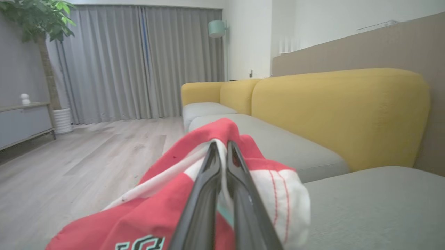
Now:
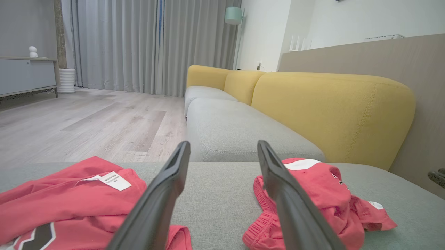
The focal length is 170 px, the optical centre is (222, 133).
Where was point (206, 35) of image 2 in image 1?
[193, 52]
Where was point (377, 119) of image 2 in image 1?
[394, 115]
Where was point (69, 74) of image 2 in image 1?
[64, 114]
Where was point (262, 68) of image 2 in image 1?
[254, 75]
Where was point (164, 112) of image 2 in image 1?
[164, 136]
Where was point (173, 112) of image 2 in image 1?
[173, 134]
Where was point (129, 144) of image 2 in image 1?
[134, 178]
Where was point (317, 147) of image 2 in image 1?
[335, 153]
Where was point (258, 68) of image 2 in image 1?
[250, 75]
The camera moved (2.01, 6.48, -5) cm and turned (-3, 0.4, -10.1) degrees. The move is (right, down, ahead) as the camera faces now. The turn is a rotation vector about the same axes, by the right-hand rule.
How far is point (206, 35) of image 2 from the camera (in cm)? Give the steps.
Same point in image 1: (193, 52)
Lens distortion: small
Without the rotation = (193, 52) rotated by (3, -0.4, 10.1) degrees = (207, 37)
Shift in y = 37 - 35 = 2 px, too small to triangulate
Estimated depth ≈ 323.8 cm
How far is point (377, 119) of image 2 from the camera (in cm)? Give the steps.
Same point in image 1: (394, 115)
Lens distortion: too large to triangulate
Estimated depth ≈ 63.1 cm
